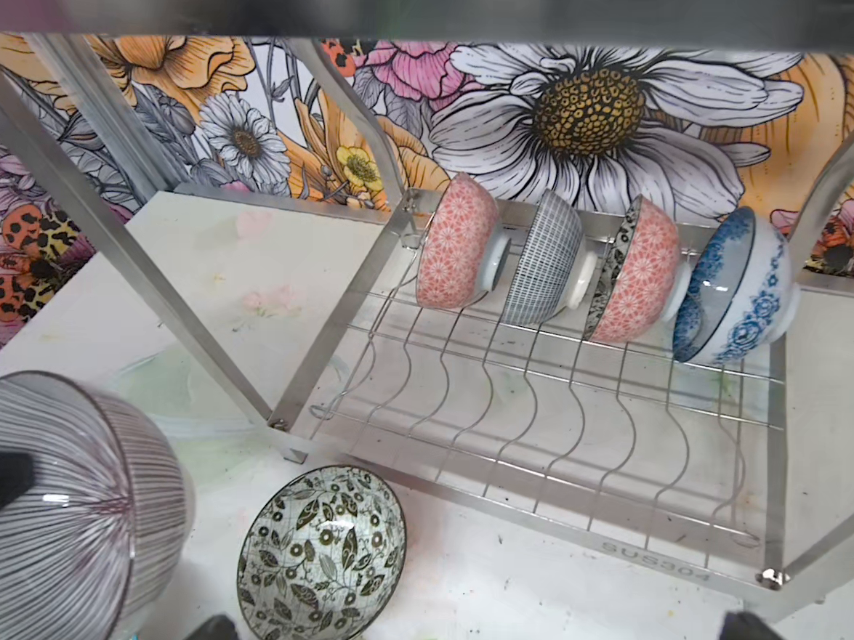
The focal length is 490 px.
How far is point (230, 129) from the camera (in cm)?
63.6
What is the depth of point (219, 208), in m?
0.669
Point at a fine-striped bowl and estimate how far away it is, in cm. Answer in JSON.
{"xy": [44, 586], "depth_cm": 21.5}
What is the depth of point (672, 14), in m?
0.093
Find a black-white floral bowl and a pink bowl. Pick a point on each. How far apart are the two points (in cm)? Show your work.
Black-white floral bowl: at (320, 565), depth ≈ 37.4 cm
Pink bowl: at (466, 214), depth ≈ 39.2 cm
Difference across the image ≈ 27.9 cm
Depth difference = 39.2 − 37.4 = 1.8 cm
Distance = √(difference across the image² + depth difference²) = √(27.9² + 1.8²) = 28.0 cm
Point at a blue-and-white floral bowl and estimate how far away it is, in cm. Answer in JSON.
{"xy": [737, 311], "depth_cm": 32.7}
